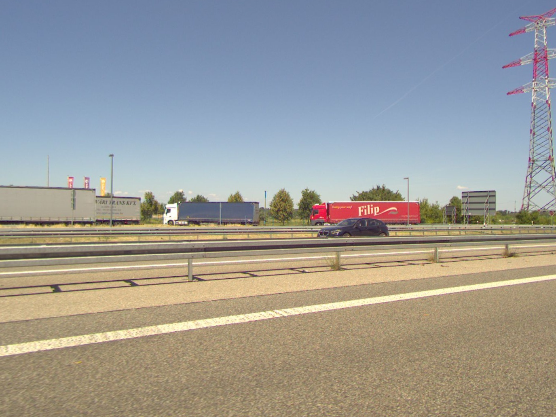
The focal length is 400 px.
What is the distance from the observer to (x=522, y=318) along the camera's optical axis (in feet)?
19.0

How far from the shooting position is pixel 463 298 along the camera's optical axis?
6.76 metres

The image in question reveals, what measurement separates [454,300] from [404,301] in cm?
84

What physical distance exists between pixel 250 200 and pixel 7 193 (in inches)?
1376

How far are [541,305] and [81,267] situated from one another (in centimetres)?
906

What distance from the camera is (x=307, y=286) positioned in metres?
7.19

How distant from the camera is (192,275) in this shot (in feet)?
26.6

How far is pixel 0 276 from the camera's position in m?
7.64

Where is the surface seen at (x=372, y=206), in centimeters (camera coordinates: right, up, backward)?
(1451, 25, -6246)

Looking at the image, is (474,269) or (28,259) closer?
(28,259)

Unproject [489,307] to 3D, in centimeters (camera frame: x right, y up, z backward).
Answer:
(325, -146, -635)

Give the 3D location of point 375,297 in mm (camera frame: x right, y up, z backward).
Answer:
(1591, -1406, -6627)

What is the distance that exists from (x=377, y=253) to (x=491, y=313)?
7.50 metres

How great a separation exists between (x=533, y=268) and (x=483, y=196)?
43049 millimetres

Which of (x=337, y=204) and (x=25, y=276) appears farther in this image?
(x=337, y=204)

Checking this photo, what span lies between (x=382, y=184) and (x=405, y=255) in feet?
222

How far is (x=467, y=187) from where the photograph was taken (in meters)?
51.3

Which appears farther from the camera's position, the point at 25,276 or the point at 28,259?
the point at 25,276

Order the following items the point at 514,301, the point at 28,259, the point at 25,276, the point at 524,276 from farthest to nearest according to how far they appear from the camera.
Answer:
the point at 524,276 > the point at 25,276 > the point at 514,301 > the point at 28,259

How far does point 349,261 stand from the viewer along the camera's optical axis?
36.7 ft

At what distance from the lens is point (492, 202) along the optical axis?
1921 inches

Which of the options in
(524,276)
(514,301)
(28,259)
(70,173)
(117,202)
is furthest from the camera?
(70,173)

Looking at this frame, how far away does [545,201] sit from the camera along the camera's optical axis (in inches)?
2601
